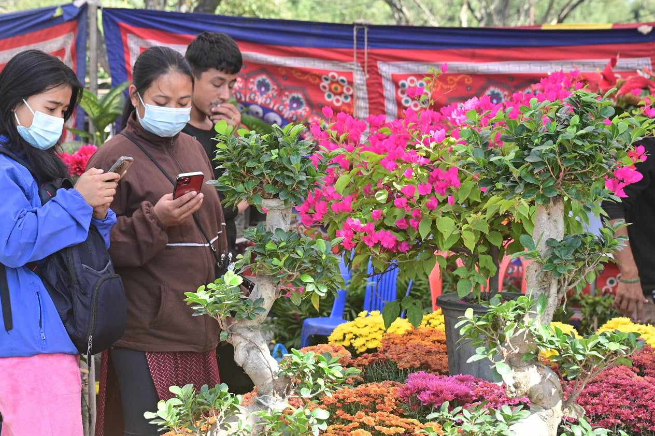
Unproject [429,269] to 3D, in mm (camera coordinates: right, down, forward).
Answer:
(344, 173, 3121)

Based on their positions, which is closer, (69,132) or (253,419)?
(253,419)

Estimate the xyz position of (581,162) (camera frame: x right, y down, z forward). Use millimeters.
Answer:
(640, -139, 2367)

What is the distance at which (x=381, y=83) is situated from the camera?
19.9 feet

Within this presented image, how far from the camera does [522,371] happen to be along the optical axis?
2314 mm

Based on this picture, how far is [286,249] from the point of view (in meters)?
2.40

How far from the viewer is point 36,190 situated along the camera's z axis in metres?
2.60

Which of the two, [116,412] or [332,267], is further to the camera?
[116,412]

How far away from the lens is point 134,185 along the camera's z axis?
2.94 metres

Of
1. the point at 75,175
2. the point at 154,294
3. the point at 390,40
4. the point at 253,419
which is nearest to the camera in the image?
the point at 253,419

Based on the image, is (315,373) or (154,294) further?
(154,294)

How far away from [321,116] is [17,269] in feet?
12.5

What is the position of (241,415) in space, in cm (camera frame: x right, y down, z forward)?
(-22, 51, 237)

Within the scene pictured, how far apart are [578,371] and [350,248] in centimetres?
99

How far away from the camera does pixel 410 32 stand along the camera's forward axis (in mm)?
6013

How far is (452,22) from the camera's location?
22551 millimetres

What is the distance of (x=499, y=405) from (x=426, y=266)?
30.4 inches

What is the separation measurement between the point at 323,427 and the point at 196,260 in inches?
34.8

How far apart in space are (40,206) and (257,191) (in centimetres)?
61

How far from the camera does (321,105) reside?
615cm

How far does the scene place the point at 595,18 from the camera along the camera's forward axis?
30.2m

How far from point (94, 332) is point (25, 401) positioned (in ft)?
0.88

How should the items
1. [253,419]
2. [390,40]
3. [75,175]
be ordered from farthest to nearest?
[390,40] → [75,175] → [253,419]
